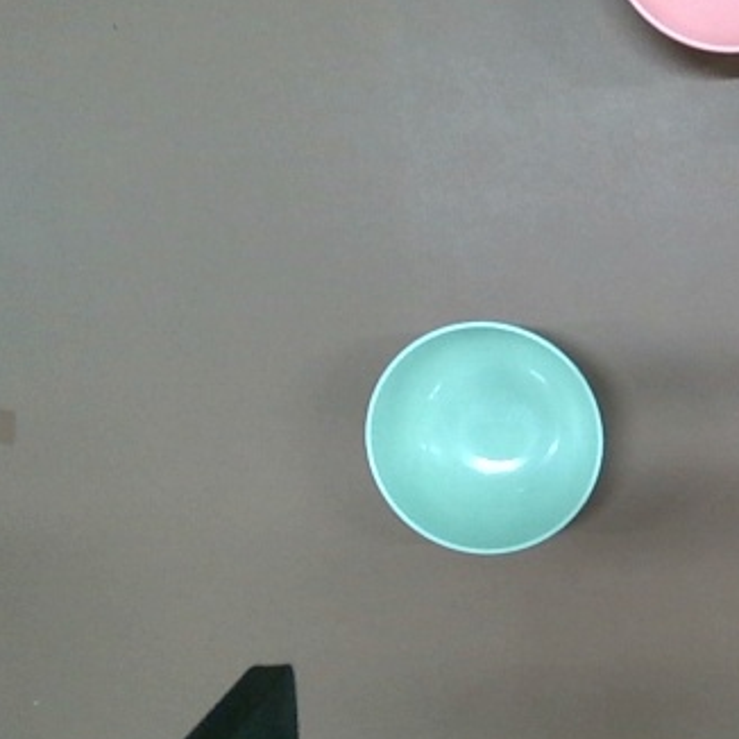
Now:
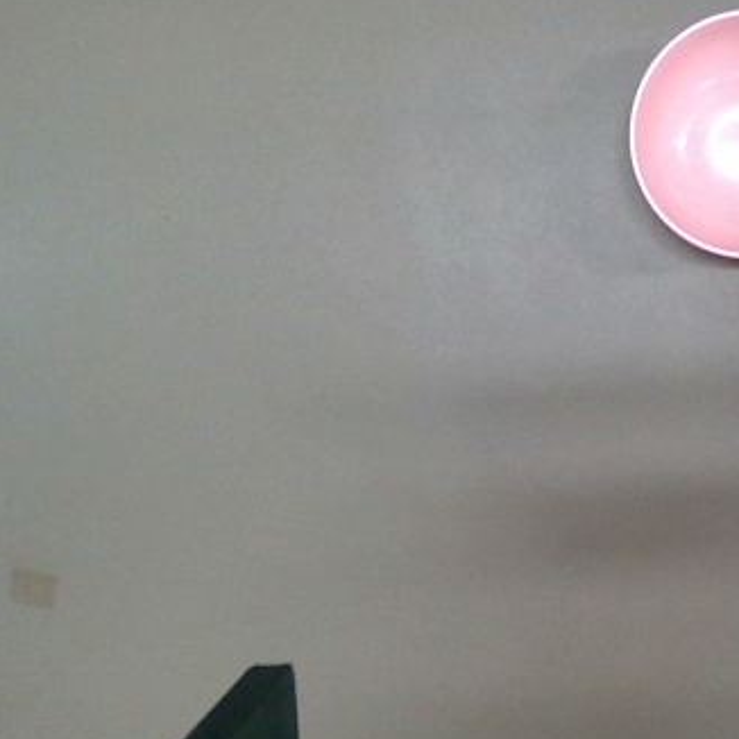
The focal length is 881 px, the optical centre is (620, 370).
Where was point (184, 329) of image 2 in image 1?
[137, 147]
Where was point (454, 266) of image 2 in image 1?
[421, 76]
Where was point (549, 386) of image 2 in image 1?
[522, 206]
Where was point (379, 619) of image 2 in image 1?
[348, 454]
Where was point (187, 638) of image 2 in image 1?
[150, 474]
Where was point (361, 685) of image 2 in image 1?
[331, 523]
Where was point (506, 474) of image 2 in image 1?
[478, 300]
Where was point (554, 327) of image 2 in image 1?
[527, 142]
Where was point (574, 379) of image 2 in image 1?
[549, 198]
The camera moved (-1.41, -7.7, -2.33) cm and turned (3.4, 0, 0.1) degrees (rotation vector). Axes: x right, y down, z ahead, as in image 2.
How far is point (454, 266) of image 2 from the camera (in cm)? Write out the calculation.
Same point in image 1: (421, 76)
Lens distortion: small
With the camera's turn undone = (421, 76) rotated by (-3.4, 0, -0.1) degrees = (424, 133)
Disparity in y = 133 - 266 = -133 px
Pixels from centre = 133 - 370 = -237 px
Depth = (focal length * move down - pixels from centre * move ahead) / disparity = (881 * (-7.7) - (-237) * (-2.33)) / (-133) = (-6783.7 - 552.21) / (-133) = -7335.91 / (-133) = 55.2 cm
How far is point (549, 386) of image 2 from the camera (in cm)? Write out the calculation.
Same point in image 1: (522, 206)
Lens distortion: small
With the camera's turn undone = (522, 206) rotated by (-3.4, 0, -0.1) degrees = (523, 260)
Disparity in y = 260 - 386 = -126 px
Pixels from centre = 260 - 370 = -110 px
Depth = (focal length * move down - pixels from centre * move ahead) / disparity = (881 * (-7.7) - (-110) * (-2.33)) / (-126) = (-6783.7 - 256.3) / (-126) = -7040 / (-126) = 55.9 cm
